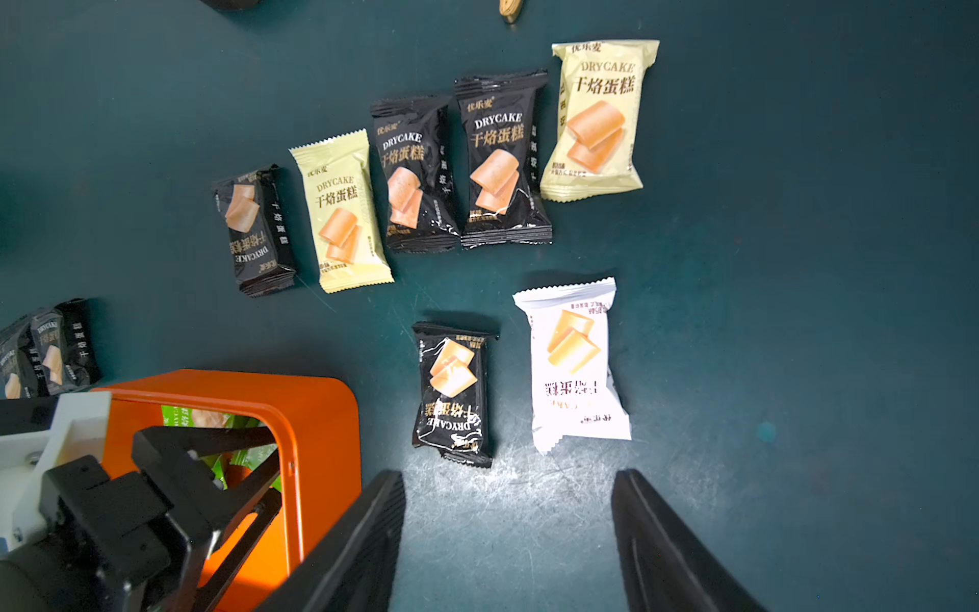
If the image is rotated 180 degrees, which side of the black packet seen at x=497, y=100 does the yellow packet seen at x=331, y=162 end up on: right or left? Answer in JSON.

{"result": "right"}

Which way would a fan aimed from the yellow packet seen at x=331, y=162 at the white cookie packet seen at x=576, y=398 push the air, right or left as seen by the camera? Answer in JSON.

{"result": "right"}

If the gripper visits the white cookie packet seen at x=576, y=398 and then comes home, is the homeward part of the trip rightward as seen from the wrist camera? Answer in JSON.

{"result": "no"}

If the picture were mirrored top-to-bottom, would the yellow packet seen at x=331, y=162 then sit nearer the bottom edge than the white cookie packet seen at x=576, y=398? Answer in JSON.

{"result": "yes"}

